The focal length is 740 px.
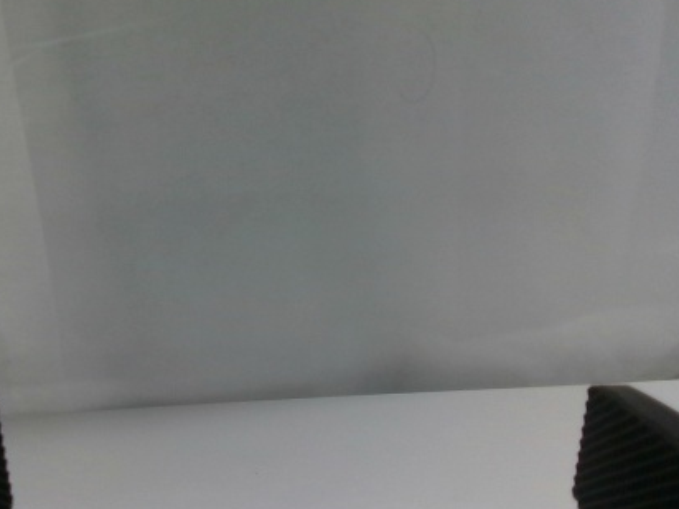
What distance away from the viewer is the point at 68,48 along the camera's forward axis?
21.30 inches

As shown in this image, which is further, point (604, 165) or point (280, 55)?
point (604, 165)

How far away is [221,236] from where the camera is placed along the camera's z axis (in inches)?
23.45

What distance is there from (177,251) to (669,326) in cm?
40.7

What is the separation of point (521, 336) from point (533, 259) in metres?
0.068

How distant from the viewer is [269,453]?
551mm

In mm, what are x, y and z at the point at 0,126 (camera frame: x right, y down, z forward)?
(-262, -100, 555)

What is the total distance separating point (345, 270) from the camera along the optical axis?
24.08 inches

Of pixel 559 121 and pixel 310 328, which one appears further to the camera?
pixel 310 328

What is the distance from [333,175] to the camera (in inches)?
23.03

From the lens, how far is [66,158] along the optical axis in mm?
567

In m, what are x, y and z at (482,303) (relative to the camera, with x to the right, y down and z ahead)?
(0.116, 0.040, 0.628)

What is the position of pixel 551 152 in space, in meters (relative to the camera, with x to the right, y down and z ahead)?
(0.160, -0.078, 0.591)

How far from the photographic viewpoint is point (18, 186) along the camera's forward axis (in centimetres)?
57.1

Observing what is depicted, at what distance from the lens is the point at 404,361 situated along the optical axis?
0.641 m

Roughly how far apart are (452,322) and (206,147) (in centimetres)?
24.8

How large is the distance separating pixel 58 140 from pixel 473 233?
33.6 centimetres

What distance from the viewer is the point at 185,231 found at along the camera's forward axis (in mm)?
592

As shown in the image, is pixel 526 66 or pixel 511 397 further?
pixel 511 397

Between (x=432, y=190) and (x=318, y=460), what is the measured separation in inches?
8.81

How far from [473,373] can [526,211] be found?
14.5 cm
